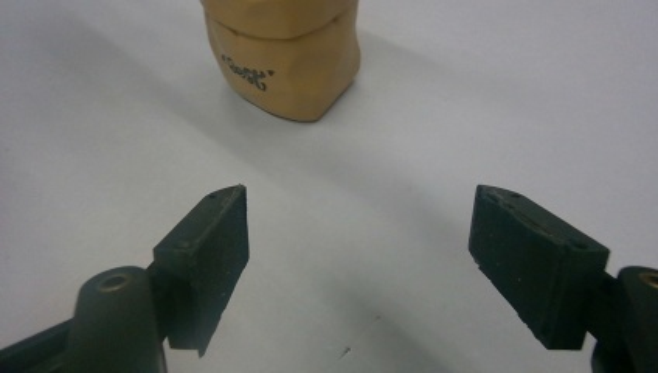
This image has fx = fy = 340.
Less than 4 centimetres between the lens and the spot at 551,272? No.
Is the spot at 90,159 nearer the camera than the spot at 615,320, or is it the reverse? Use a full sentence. Comparing the spot at 90,159 and the spot at 615,320, the smaller distance from the camera belongs to the spot at 615,320.
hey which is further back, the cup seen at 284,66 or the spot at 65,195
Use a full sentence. Comparing the spot at 65,195 and the cup seen at 284,66, the more distant object is the spot at 65,195.
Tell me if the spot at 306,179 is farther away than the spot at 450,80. No.
